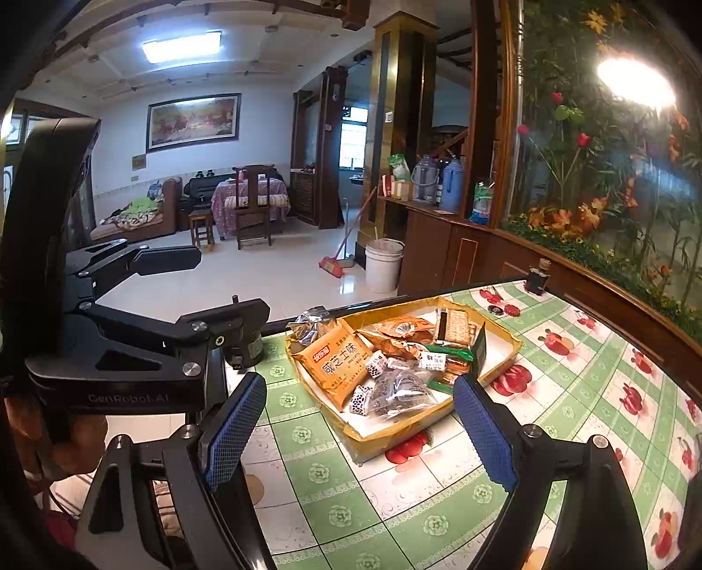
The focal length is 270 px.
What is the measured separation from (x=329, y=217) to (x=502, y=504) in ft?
13.300

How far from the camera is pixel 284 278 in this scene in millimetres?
2367

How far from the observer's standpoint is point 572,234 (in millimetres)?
1019

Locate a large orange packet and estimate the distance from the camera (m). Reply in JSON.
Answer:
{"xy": [338, 364], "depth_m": 0.302}

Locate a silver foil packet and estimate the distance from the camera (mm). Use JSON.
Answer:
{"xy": [309, 322], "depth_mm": 331}

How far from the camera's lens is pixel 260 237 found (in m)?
3.341

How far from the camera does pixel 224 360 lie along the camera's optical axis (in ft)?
1.102

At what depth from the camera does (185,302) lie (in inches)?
73.18

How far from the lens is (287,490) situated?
194 mm

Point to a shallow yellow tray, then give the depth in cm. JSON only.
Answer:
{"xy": [395, 434], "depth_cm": 21.8}

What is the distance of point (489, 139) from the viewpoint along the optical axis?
136.8cm

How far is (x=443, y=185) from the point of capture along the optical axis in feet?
5.337

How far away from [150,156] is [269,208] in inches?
124.07

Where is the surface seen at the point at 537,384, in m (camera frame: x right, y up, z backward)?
(0.268, -0.124, -0.326)

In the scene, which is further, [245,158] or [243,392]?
[245,158]

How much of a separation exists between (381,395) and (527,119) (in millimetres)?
1667

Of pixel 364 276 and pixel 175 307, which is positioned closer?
pixel 175 307

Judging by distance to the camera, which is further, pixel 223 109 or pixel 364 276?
pixel 223 109

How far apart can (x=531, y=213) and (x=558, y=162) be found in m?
0.348

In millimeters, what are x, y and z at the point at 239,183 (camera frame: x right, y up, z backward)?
(-1393, 1391, -2741)
